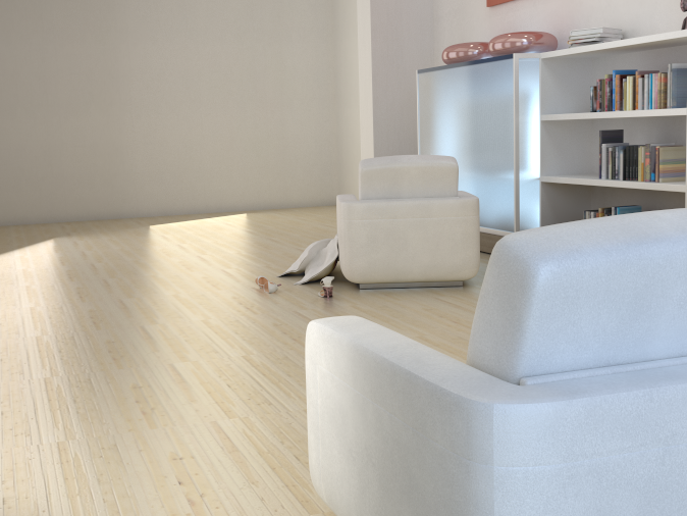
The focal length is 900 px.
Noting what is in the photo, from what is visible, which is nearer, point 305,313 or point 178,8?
point 305,313

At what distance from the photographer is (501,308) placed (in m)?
1.71

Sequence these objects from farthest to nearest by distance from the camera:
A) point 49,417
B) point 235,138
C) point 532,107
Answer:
point 235,138, point 532,107, point 49,417

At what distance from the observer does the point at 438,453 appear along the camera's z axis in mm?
1687

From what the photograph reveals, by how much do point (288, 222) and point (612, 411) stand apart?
881 cm

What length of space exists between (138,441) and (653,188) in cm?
401

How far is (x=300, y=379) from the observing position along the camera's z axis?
150 inches

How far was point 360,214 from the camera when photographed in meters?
5.74

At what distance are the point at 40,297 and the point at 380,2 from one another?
16.3 feet

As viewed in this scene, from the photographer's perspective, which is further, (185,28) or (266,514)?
(185,28)

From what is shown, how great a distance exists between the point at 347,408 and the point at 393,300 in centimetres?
344

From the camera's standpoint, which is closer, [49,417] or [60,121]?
[49,417]

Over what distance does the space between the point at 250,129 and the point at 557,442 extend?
10.7m

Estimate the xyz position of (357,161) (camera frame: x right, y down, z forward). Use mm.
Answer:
(175, -1250, 11729)

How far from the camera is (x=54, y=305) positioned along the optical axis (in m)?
5.62

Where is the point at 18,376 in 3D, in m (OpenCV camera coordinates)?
(-1.44, 0.53, 3.94)

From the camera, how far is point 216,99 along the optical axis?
11.7 m

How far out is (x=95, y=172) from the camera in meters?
11.3

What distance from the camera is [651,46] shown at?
20.2 ft

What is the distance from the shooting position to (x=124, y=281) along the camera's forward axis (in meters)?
6.46

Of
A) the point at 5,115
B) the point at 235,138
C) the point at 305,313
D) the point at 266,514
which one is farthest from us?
the point at 235,138

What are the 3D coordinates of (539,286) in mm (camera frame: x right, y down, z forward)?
(344, 49, 1617)

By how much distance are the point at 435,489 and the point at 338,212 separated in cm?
428
